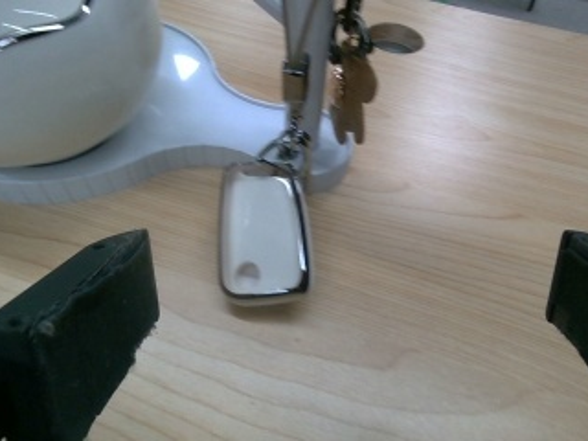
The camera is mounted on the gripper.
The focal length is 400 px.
[request] Point to a white key fob. If it isn't there, say "none".
[reply] <263, 232>
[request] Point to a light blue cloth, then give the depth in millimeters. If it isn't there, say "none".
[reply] none
[request] How far away from the viewer does pixel <526, 340> sit? In millimeters, please. Number only.
[reply] 172
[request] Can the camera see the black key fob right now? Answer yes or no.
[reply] No.
